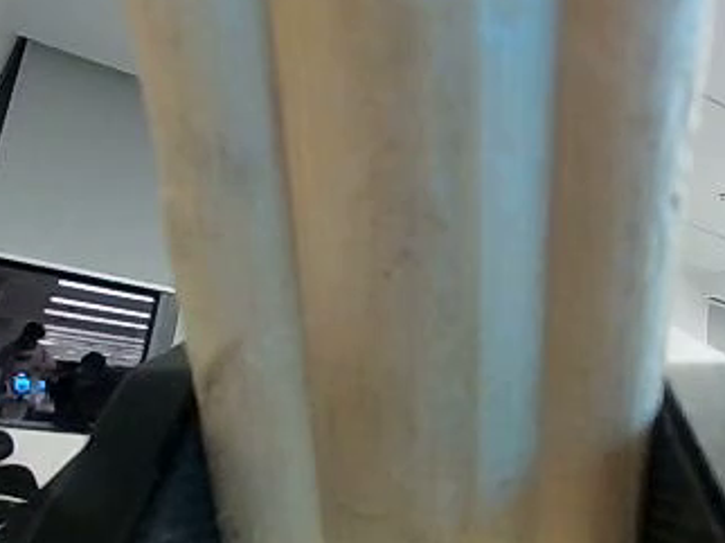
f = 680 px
The spot at pixel (284, 456) — depth?
0.066 m.
Find the depth of the spot at pixel (102, 444).
0.067 m.
what is distance of the spot at pixel (194, 352) to the camera
0.066 m.
